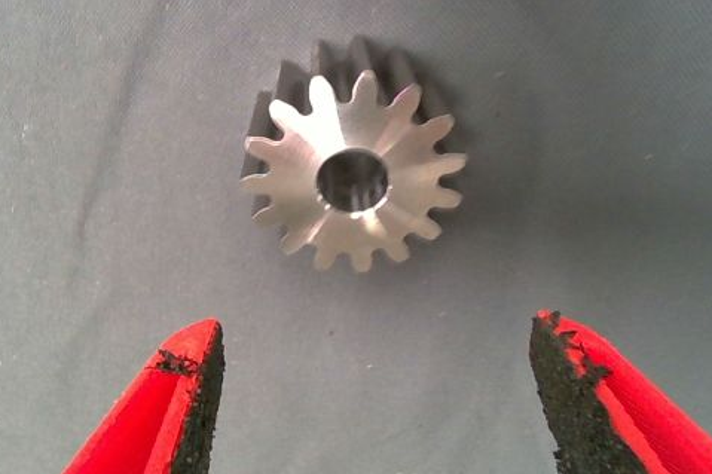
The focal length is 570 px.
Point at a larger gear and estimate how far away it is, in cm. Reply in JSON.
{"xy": [353, 179], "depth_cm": 14.5}
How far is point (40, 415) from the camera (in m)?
0.200
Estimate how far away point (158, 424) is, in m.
0.070
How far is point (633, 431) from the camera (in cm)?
6.7
